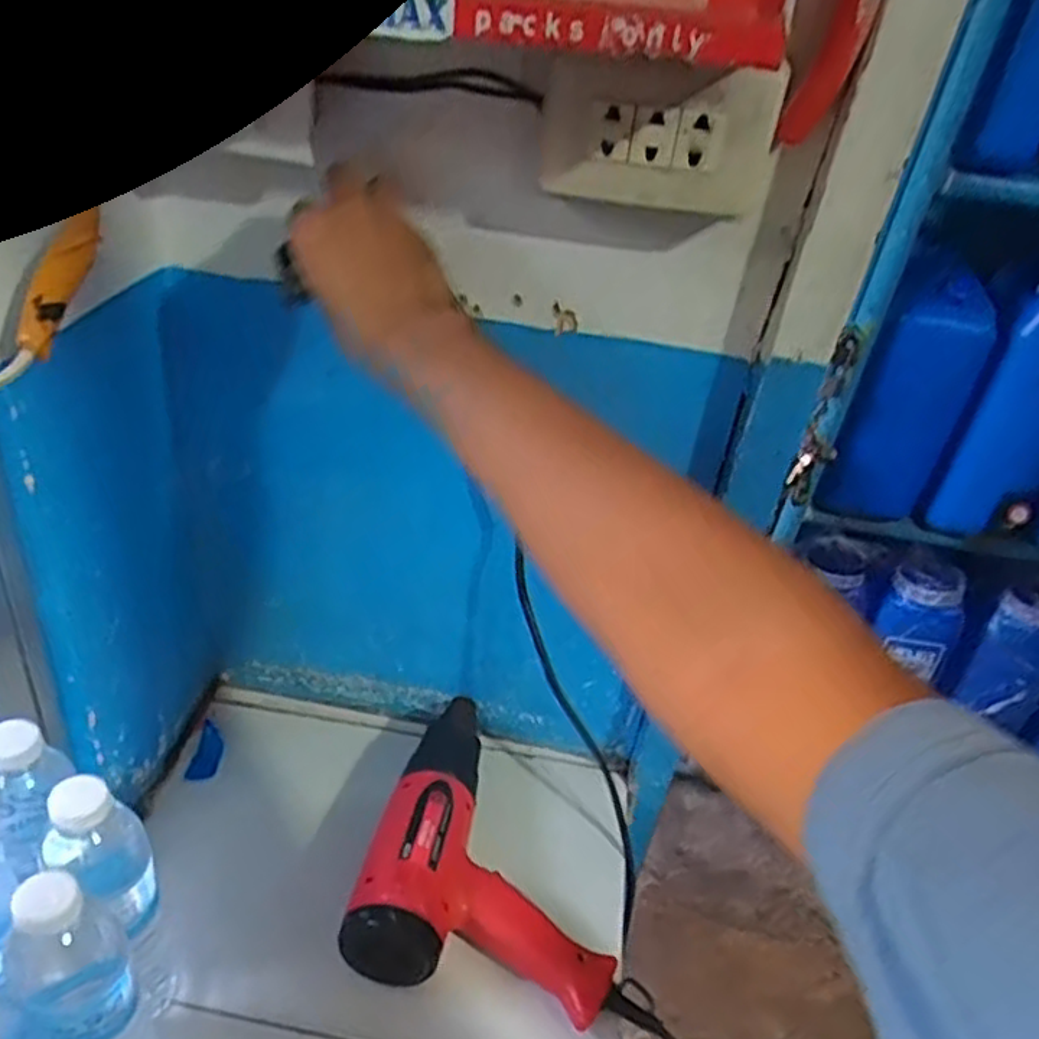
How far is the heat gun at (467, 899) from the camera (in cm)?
67.0
